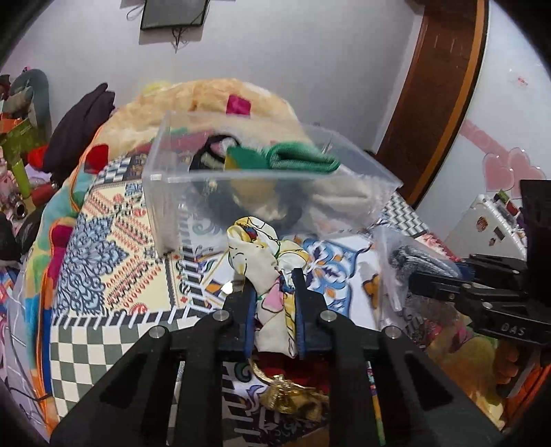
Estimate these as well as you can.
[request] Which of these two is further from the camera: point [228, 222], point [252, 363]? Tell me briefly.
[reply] Probably point [228, 222].
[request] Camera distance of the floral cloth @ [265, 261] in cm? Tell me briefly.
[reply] 11 cm, roughly.
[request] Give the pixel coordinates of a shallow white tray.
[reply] I'd need a view that shows the shallow white tray, and this one doesn't.
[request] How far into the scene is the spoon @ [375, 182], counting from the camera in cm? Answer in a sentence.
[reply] I don't see a spoon.
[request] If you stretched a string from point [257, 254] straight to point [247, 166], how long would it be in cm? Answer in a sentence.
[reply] They're about 11 cm apart.
